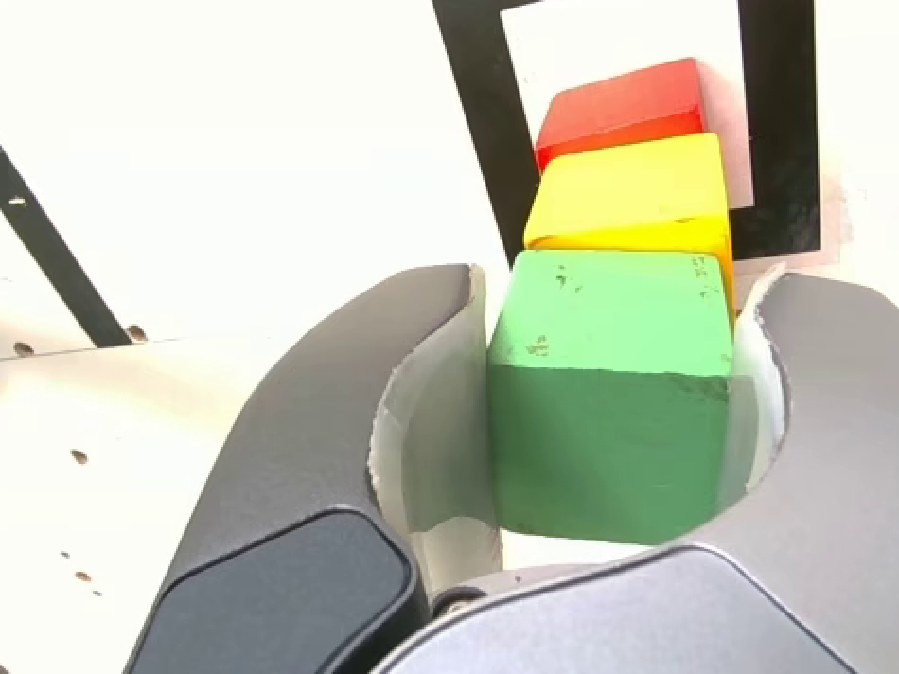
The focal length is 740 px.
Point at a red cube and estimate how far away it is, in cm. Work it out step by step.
Location: (627, 103)
Edge pixels: (537, 135), (702, 92)
Apparent size = sqrt((702 - 537)^2 + (135 - 92)^2) = 171 px
Physical size: about 4.1 cm
Depth = focal length * physical size / apparent size = 740 * 4.1 / 171 = 17.7 cm
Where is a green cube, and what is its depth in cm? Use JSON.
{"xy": [616, 400], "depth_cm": 11.0}
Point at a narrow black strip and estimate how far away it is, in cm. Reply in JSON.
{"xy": [0, 190], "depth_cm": 27.5}
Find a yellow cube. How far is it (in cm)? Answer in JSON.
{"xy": [631, 201], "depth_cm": 15.0}
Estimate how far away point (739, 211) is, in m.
0.222
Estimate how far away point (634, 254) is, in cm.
13.6
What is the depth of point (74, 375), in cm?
33.0
